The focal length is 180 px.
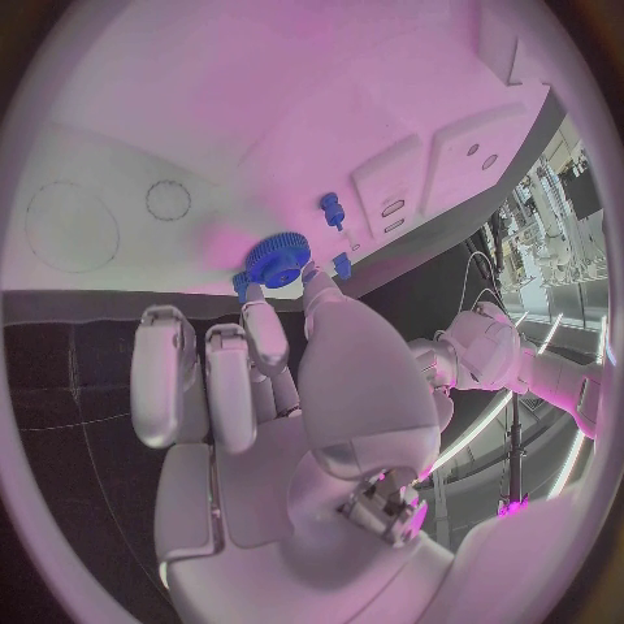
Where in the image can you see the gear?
(274, 260)

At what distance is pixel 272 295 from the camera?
0.882 ft

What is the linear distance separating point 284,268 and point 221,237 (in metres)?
0.058

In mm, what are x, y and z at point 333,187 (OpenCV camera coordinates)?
(19, -69, 110)

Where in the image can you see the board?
(260, 117)

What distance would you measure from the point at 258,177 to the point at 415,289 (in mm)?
758

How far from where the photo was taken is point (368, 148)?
0.279 ft

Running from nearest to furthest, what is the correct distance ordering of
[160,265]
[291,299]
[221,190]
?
[221,190], [160,265], [291,299]

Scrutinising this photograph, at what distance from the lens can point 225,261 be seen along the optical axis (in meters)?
0.140

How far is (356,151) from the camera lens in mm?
85

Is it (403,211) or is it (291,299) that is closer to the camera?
(403,211)

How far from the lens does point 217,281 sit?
0.163 metres

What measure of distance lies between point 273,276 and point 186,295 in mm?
98

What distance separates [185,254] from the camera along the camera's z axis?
0.106m

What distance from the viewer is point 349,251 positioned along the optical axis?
22.6 centimetres

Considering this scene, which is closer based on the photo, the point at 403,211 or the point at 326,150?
the point at 326,150

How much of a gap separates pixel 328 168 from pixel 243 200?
5.3cm

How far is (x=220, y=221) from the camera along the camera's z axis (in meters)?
0.098

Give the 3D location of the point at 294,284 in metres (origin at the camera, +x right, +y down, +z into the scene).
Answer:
(-0.018, -0.034, 0.263)
